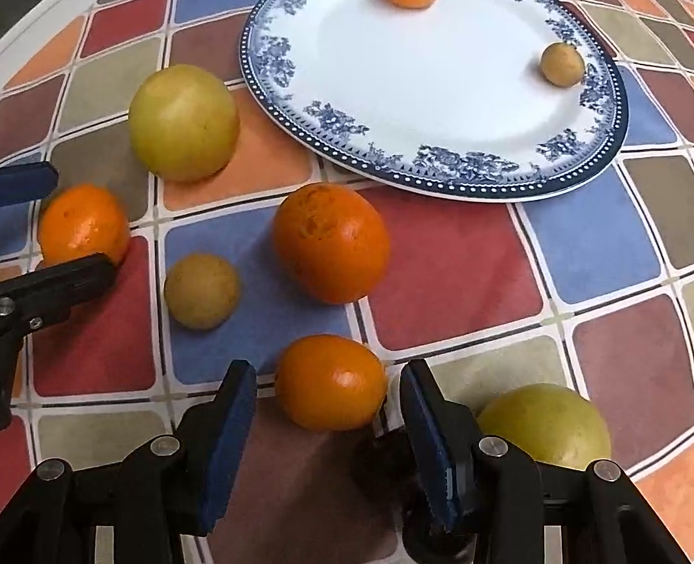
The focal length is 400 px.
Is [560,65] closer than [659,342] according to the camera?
No

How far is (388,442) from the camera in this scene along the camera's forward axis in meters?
0.12

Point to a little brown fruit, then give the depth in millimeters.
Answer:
[562, 63], 166 millimeters

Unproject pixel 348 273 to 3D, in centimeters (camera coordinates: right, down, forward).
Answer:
(0.1, -0.3, 12.0)

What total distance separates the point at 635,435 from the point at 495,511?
0.384ft

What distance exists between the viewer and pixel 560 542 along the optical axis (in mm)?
115

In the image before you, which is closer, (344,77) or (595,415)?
(595,415)

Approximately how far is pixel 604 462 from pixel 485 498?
0.098 feet

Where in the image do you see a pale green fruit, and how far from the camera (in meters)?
(550, 426), 0.095 meters

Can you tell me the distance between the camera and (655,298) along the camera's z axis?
0.480ft

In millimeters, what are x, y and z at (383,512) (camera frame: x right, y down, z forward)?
(13, 80, 123)

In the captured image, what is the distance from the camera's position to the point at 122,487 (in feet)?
0.20

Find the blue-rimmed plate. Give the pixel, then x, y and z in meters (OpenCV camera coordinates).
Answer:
(453, 179), at (0.042, -0.040, 0.150)

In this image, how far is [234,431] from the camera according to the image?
3.66 inches

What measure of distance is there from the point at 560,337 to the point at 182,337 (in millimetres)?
147

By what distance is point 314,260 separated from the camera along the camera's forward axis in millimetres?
119

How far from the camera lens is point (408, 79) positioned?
0.588ft

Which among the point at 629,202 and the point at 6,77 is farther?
the point at 6,77

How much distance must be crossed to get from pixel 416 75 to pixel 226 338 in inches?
5.98

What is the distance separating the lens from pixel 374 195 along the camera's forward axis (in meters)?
0.16
